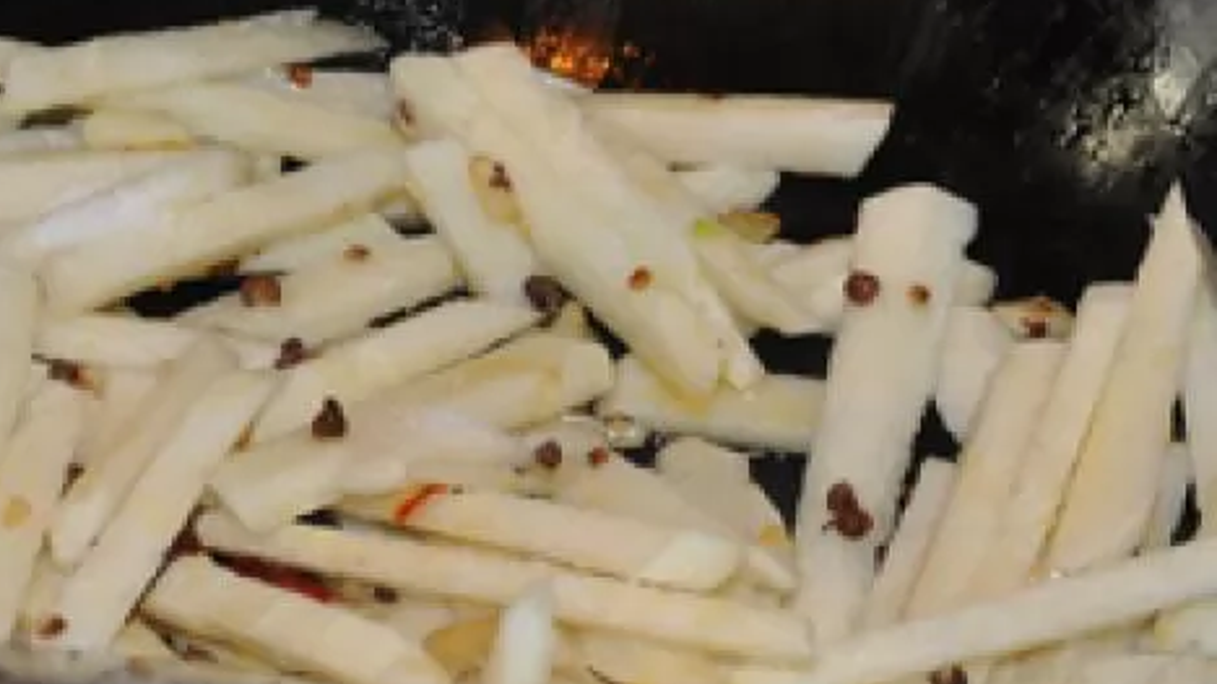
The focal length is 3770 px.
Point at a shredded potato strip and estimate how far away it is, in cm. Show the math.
Location: (510, 583)
Endpoints: (198, 526), (807, 641)
Span in the image = √((807 − 198)² + (641 − 526)²) = 620 px
True span ≈ 8.8 cm
Distance = focal length × true span / span in the image = 3770 × 8.8 / 620 = 53.5 cm
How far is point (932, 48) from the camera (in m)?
0.609
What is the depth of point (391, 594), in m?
0.557
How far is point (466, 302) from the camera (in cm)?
59.0
